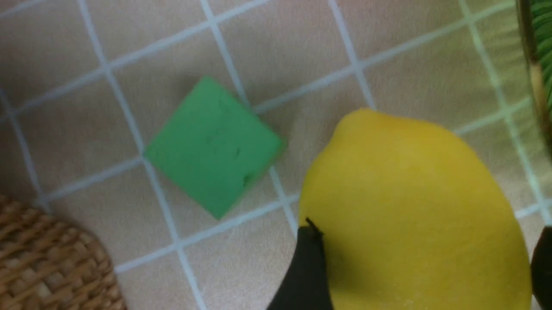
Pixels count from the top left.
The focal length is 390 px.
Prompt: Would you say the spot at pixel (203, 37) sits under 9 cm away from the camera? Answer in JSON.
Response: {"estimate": false}

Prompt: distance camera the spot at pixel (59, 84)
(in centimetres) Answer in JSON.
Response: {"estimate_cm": 17.0}

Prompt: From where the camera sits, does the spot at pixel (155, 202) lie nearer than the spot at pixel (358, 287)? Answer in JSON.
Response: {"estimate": false}

